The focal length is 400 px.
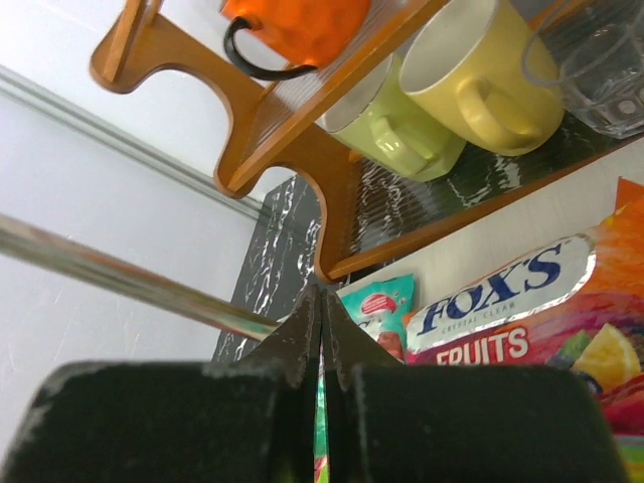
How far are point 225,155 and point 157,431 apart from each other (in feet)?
1.26

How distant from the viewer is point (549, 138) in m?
0.30

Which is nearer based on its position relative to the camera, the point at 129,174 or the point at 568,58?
the point at 568,58

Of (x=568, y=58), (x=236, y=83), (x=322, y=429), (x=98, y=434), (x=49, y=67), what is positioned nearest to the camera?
(x=98, y=434)

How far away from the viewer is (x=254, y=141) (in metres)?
0.40

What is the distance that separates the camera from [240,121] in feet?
1.37

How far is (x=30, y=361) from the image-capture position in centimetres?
56.8

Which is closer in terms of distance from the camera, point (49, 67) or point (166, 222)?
point (49, 67)

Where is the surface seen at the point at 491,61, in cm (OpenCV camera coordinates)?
(9.8, -10.9, 23.1)

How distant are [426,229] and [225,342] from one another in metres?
0.43

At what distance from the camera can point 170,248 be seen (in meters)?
0.72

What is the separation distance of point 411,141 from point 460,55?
68mm

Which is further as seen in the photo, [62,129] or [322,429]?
[62,129]

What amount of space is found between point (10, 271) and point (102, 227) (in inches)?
5.50

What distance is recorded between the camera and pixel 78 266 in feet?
0.92

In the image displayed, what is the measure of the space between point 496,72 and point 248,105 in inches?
10.83

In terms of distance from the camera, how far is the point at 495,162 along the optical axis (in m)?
0.33

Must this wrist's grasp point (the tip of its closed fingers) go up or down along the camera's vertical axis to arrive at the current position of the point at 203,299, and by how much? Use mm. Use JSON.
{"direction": "down", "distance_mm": 26}

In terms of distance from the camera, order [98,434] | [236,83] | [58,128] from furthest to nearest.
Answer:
[58,128] > [236,83] > [98,434]

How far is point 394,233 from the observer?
39.8cm

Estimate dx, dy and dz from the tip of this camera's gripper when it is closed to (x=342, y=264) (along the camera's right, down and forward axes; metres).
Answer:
(0.019, 0.000, 0.270)

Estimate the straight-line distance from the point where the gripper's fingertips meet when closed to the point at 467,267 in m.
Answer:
0.12

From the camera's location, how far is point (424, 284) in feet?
0.83

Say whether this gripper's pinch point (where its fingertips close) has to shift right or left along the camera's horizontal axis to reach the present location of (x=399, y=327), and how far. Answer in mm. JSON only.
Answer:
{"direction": "right", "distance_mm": 46}

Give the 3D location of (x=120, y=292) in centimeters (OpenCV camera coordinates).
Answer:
(-15.7, 3.6, 29.9)

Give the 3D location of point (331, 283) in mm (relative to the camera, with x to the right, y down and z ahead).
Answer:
(6, 41, 429)

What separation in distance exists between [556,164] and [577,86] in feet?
0.20
